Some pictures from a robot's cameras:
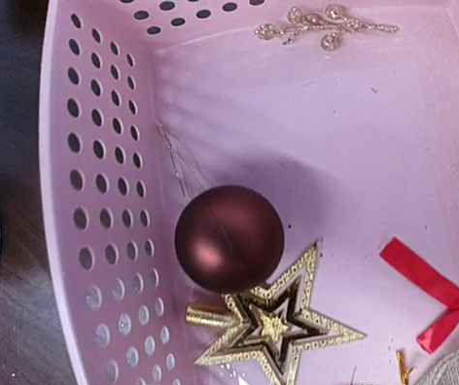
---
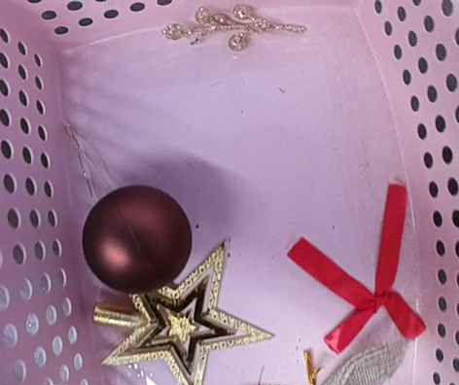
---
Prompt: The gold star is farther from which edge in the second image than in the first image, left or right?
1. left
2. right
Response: 2. right

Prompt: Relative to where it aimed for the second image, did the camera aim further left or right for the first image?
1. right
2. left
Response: 2. left

